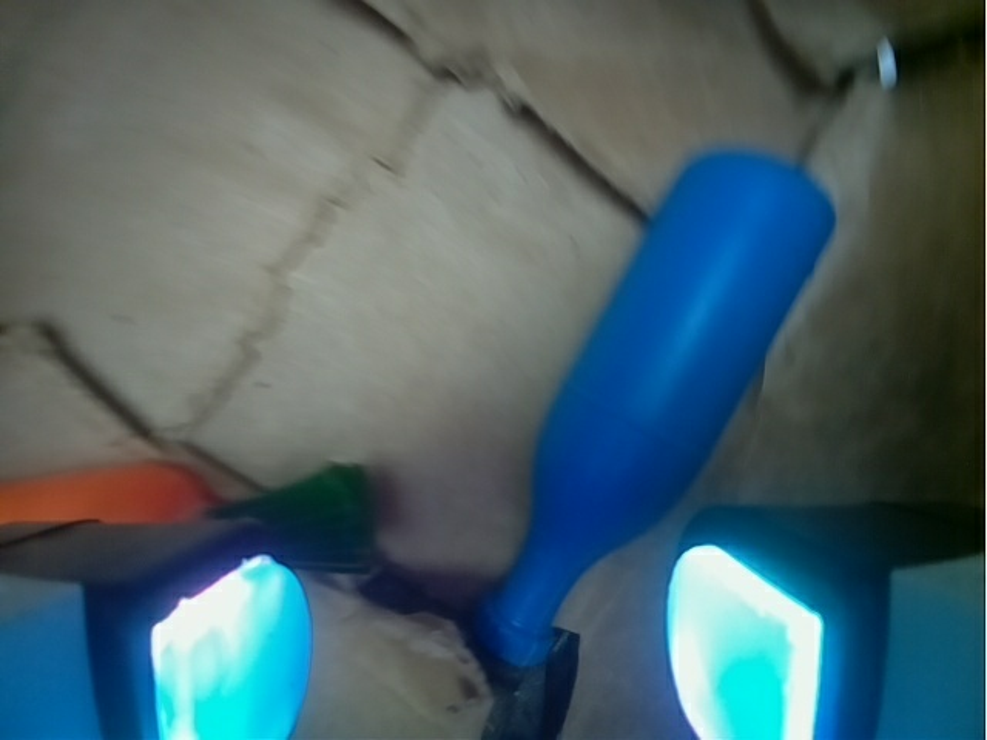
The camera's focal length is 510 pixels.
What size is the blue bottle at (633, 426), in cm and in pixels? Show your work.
Real size ~ 11.5 cm
Endpoints: (507, 662), (777, 161)
Size in pixels = sqrt((777 - 507)**2 + (662 - 161)**2) = 569 px
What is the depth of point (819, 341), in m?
0.109
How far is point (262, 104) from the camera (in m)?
0.109
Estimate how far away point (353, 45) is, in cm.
11.1
